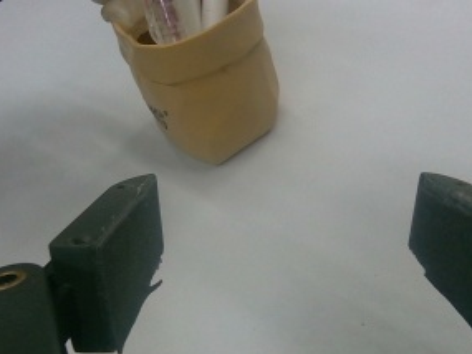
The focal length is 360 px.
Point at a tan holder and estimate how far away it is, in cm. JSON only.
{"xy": [204, 76], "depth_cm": 16.1}
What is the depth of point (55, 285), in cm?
6.9
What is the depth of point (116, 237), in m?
0.07
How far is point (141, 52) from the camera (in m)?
0.15
